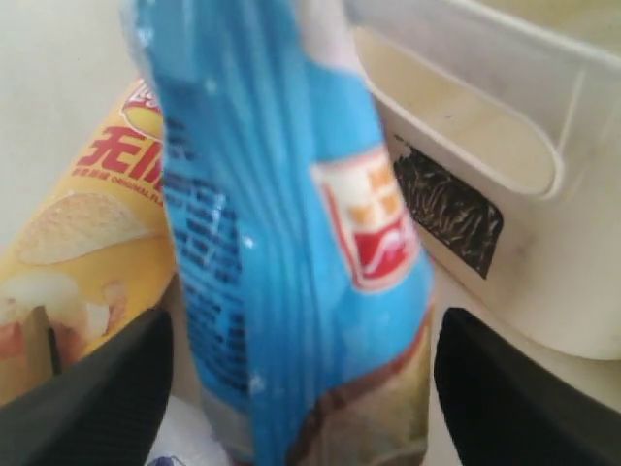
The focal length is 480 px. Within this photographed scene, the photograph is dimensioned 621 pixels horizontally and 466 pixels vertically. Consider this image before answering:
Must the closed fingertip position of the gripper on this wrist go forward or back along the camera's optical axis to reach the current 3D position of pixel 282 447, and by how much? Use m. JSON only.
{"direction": "back", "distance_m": 0.038}

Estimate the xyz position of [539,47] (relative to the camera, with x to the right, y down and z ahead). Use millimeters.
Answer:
(44, -31, 92)

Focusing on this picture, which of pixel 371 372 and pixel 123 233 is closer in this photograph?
pixel 371 372

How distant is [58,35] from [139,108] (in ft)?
0.879

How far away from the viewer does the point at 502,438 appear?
3.42 inches

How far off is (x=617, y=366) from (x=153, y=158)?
0.680 ft

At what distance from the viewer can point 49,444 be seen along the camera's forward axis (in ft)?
0.219

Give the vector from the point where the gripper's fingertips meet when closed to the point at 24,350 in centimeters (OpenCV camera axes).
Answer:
(-7.6, 0.6, 1.1)

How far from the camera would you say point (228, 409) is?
0.287 feet

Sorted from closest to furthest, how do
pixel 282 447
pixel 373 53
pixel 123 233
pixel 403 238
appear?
pixel 403 238
pixel 282 447
pixel 373 53
pixel 123 233

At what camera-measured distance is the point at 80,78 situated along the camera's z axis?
1.261 ft

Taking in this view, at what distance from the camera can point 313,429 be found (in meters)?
0.080

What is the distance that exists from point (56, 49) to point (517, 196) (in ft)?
1.374

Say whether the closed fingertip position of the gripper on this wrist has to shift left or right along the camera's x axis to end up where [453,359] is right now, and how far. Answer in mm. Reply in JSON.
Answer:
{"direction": "right", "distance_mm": 33}

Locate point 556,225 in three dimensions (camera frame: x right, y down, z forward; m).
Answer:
(0.064, 0.003, 0.125)

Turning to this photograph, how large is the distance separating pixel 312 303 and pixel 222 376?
2.9cm

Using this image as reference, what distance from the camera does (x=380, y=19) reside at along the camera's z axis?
13.2 cm

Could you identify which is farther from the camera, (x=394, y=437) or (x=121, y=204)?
(x=121, y=204)

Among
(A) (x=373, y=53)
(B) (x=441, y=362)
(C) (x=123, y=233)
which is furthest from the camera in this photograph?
(C) (x=123, y=233)

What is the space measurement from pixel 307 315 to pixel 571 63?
0.219ft

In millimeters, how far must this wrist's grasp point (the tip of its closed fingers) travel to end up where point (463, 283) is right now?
111

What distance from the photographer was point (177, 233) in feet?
0.281

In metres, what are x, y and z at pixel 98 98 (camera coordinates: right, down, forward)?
(-0.158, -0.086, 0.363)

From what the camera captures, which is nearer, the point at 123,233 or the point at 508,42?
the point at 508,42

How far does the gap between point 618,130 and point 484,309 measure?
13.1cm

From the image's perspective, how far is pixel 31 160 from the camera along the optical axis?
331 mm

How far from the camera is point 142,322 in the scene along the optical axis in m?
0.104
